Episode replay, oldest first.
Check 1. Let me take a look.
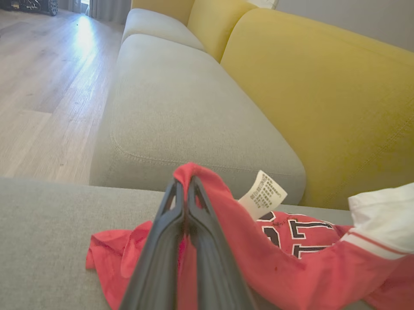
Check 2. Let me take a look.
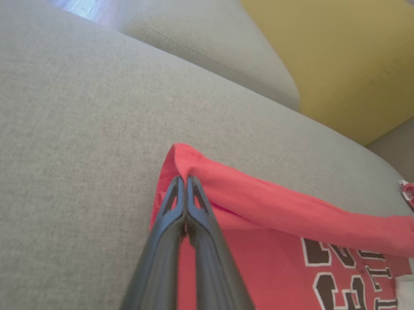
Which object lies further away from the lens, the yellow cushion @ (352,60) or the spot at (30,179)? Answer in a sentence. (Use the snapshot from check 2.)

The yellow cushion @ (352,60) lies farther out.

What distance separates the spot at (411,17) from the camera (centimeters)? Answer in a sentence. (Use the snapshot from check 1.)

The camera is 74.8 cm from the spot at (411,17).

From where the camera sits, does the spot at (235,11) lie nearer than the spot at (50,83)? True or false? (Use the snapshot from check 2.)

false

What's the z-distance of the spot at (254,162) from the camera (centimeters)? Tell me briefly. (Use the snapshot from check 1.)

Estimated at 54.0 cm.

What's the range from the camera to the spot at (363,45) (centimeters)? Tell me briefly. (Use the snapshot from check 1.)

Around 63.3 cm.

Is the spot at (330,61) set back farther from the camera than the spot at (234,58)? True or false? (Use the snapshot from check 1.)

false

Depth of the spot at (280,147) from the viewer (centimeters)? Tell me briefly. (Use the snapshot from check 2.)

Depth: 29.6 cm.

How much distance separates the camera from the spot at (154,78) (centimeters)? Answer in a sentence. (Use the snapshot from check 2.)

It's roughly 25.4 cm from the lens.

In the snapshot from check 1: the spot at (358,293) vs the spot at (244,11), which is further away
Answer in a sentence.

That's the spot at (244,11).

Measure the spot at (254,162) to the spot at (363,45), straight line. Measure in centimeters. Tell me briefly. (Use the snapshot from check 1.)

Straight line: 47.2 cm.

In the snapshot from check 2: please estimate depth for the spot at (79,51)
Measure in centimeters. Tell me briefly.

Roughly 21.9 cm.

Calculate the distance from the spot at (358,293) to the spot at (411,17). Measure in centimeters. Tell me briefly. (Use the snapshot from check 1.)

Approximately 97.5 cm.

